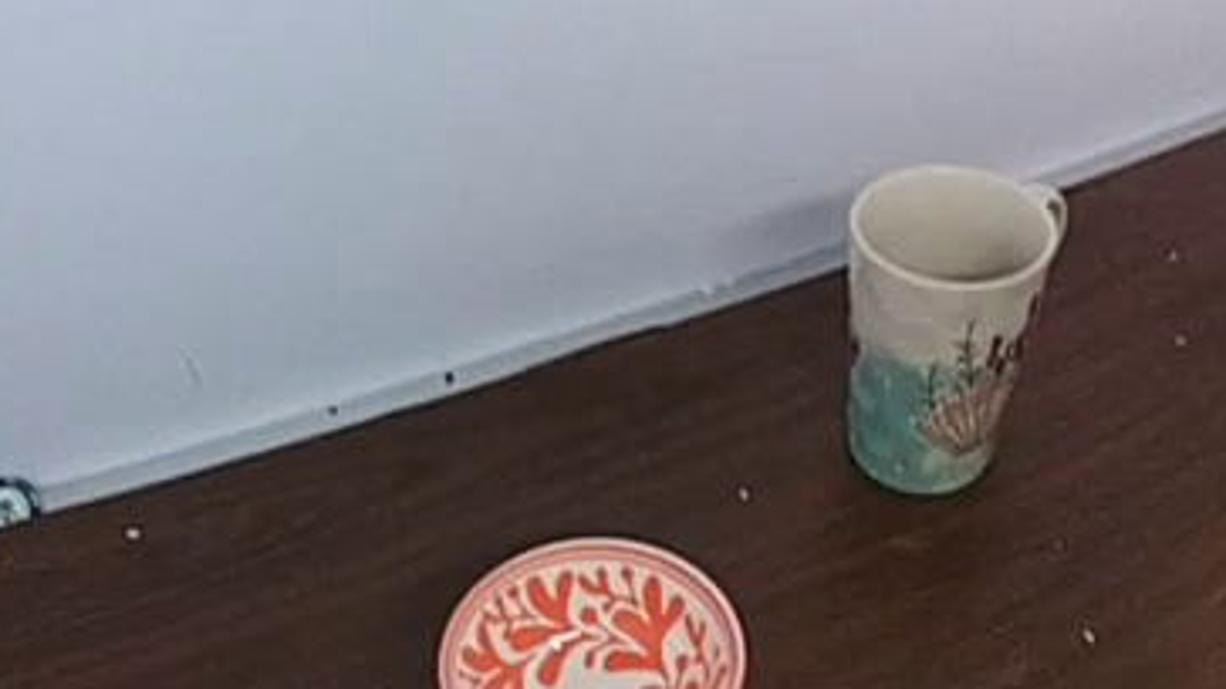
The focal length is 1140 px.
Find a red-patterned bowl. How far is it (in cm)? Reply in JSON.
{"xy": [596, 660], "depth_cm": 44.1}
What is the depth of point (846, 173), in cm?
69.8
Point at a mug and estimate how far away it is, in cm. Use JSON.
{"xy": [950, 325], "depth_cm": 46.0}
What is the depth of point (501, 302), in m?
0.63
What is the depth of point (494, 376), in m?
0.62
